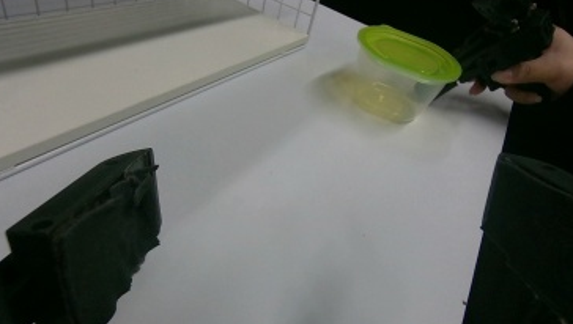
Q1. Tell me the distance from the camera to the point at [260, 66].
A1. It's about 35.8 centimetres away.

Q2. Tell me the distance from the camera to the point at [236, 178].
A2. It's about 23.2 centimetres away.

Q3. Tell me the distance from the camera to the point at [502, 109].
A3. It's about 43.1 centimetres away.

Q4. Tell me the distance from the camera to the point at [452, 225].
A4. It's about 24.8 centimetres away.

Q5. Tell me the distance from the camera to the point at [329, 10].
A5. It's about 57.1 centimetres away.

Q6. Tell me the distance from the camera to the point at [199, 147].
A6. It's about 24.6 centimetres away.

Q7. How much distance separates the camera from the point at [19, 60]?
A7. That's 24.8 centimetres.

